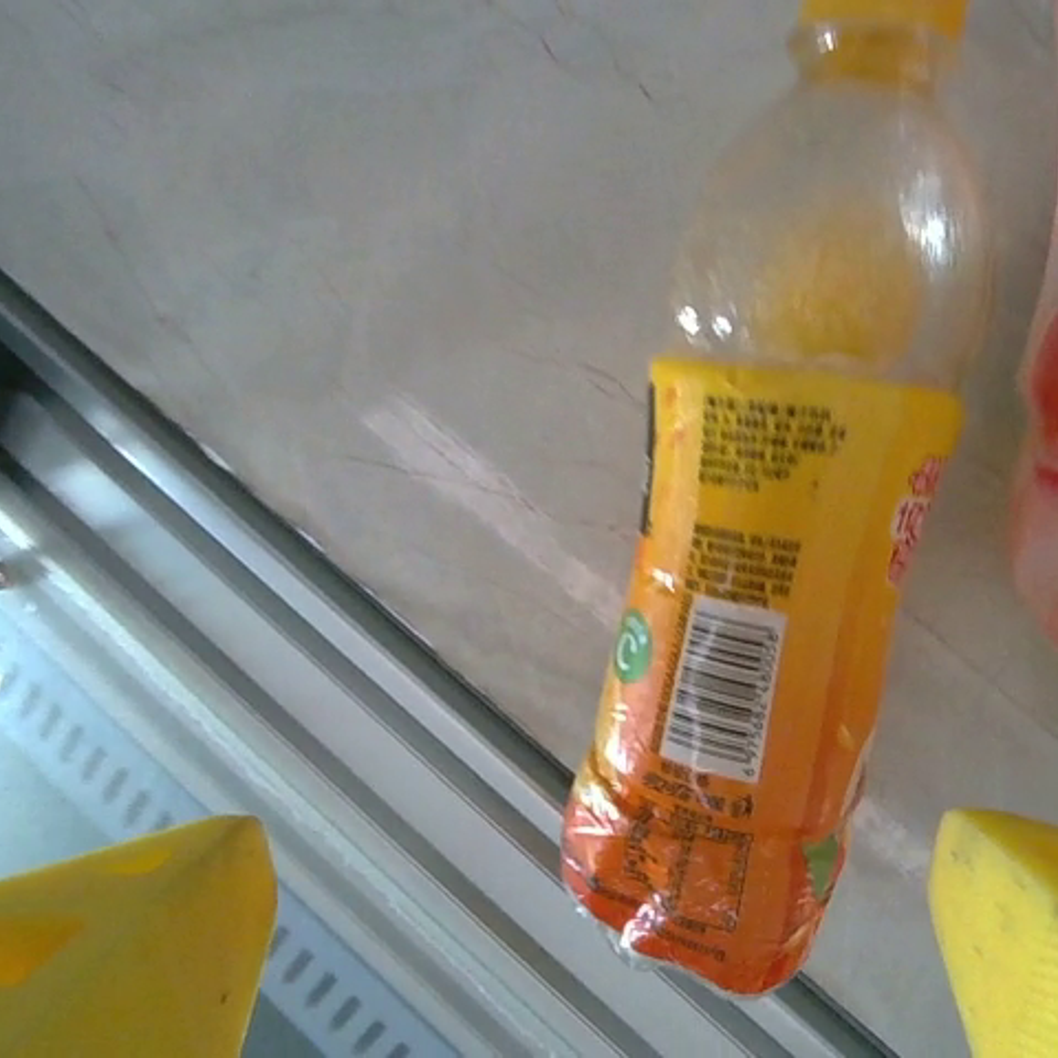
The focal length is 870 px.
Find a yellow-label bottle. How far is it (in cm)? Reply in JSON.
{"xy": [832, 270], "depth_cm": 15.2}
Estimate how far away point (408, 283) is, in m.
0.236
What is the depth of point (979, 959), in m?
0.083
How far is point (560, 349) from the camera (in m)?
0.227
